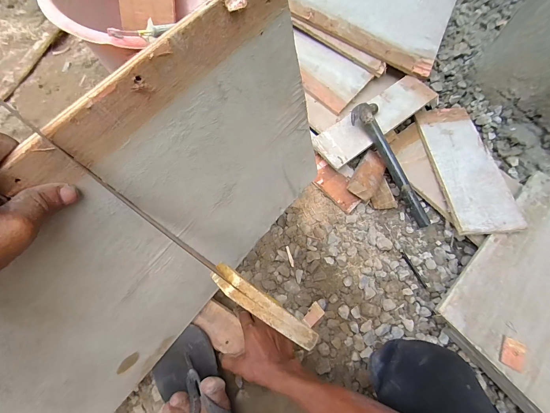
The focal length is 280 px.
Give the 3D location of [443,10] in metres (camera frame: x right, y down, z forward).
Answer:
(0.450, -0.525, 0.742)

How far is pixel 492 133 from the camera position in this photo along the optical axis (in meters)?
0.724

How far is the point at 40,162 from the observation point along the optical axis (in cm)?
20.0

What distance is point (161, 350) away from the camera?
43.4cm

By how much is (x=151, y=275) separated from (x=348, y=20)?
75.1cm

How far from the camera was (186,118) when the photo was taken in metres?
0.266

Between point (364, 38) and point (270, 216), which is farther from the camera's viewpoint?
point (364, 38)

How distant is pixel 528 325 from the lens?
50.0cm

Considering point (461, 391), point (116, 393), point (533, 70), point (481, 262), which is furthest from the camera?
point (533, 70)

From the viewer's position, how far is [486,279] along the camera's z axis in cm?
52.4

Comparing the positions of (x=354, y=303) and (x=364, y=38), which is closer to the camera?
(x=354, y=303)

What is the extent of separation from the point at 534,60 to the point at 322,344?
28.80 inches

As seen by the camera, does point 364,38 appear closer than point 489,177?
No

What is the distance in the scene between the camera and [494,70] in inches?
26.47

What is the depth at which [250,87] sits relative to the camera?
0.306 metres

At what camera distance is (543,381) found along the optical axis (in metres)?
0.466

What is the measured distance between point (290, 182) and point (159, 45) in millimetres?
303

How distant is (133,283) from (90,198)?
0.418 feet

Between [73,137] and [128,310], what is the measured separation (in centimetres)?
21.9

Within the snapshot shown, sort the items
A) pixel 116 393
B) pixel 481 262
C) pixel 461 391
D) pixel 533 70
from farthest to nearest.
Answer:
pixel 533 70
pixel 481 262
pixel 116 393
pixel 461 391

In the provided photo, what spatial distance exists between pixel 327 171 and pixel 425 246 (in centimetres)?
26.8

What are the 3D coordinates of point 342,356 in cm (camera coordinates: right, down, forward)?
(12.5, 27.7, 51.3)

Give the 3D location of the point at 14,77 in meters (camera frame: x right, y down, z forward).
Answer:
(-0.643, -0.317, 0.685)
